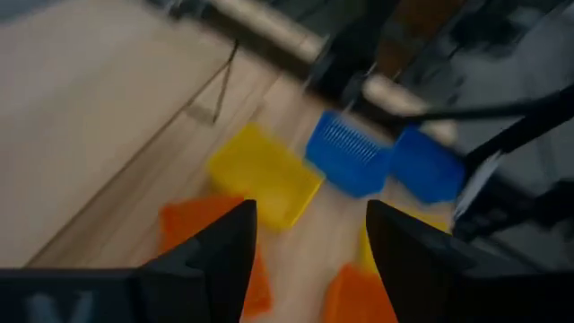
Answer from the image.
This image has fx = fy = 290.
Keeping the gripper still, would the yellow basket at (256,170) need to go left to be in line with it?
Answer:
Nope.
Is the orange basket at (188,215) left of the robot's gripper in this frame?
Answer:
Yep.
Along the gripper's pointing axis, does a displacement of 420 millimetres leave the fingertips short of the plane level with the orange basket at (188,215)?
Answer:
Nope.
